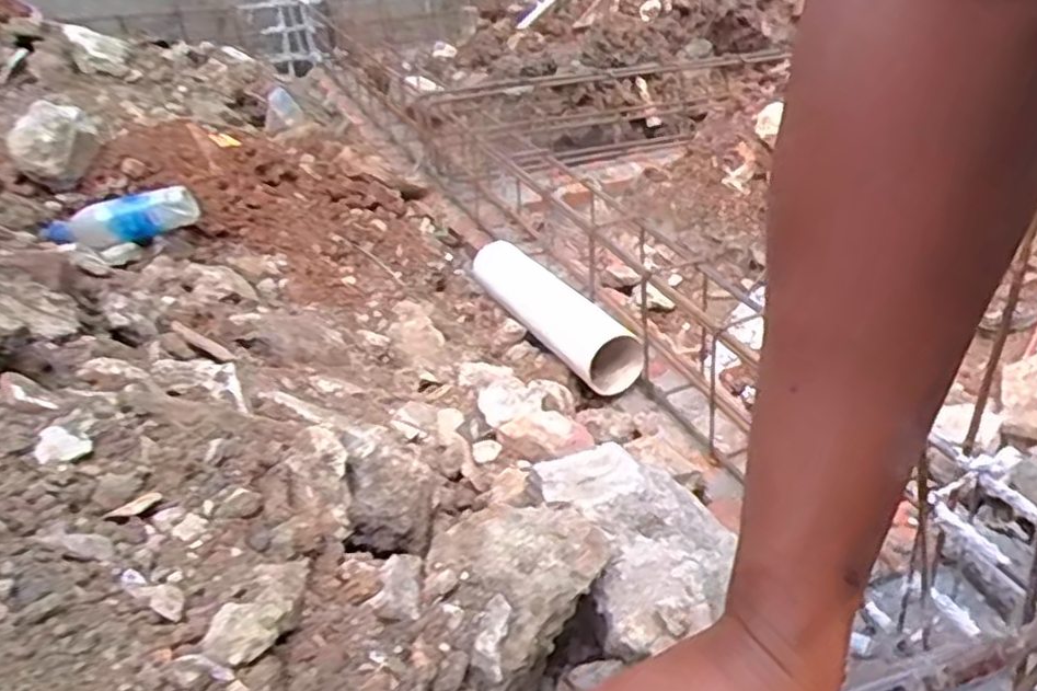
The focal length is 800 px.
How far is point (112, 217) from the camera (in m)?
1.065
